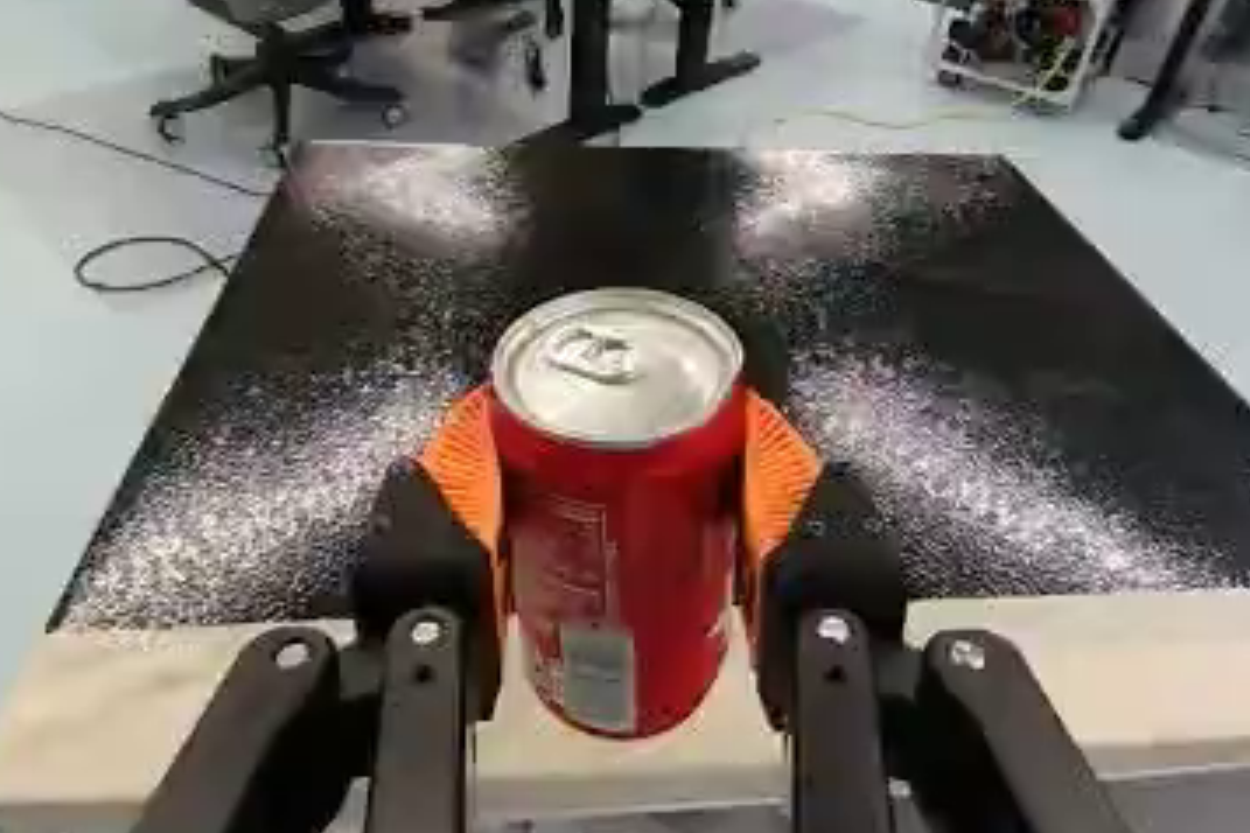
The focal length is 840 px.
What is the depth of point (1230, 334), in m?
1.83
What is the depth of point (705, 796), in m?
0.24
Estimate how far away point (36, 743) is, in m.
0.23
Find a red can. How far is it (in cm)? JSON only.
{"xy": [617, 418], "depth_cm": 16.8}
